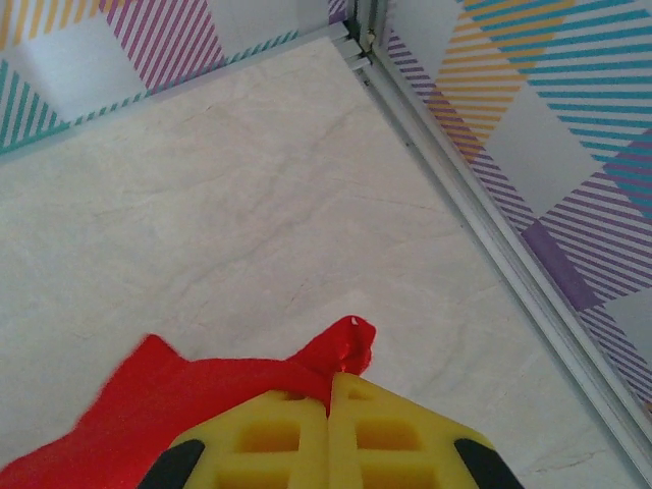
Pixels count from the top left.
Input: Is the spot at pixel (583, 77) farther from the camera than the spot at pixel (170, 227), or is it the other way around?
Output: the spot at pixel (170, 227)
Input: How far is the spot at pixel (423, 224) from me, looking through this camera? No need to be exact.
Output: 35cm
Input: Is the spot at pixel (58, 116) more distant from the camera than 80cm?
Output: no
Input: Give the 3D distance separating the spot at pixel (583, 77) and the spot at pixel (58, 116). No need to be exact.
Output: 45cm
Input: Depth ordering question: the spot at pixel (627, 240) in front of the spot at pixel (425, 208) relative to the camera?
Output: yes
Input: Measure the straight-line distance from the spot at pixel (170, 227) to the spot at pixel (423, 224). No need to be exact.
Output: 22cm
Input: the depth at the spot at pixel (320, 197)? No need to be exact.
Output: 36cm
